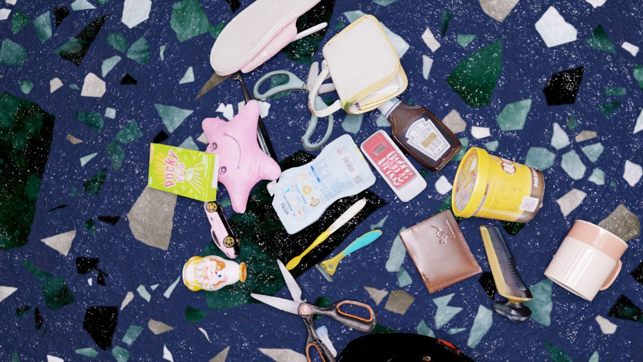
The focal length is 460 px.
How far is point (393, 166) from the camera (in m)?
0.825
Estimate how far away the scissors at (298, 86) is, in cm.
87.0
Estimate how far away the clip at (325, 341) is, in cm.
82.0
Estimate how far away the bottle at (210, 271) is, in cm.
83.4
